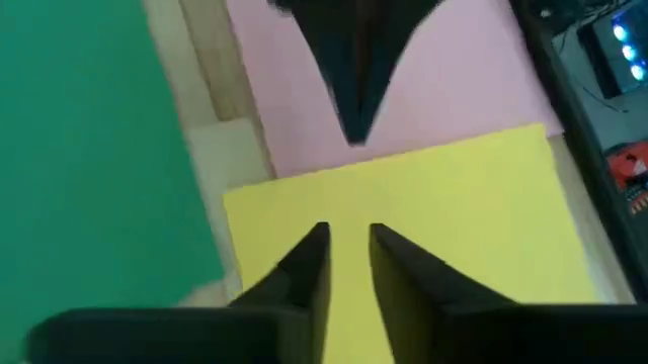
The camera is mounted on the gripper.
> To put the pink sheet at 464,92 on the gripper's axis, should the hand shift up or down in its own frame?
up
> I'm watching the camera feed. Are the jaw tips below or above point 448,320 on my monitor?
Above.
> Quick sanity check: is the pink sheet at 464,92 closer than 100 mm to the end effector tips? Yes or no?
No.
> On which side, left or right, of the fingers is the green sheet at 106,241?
left
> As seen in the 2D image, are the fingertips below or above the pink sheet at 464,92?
Below.
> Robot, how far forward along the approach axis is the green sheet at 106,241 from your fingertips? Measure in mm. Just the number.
47
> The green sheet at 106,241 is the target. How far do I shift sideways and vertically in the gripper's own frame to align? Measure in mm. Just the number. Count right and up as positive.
-118, -29
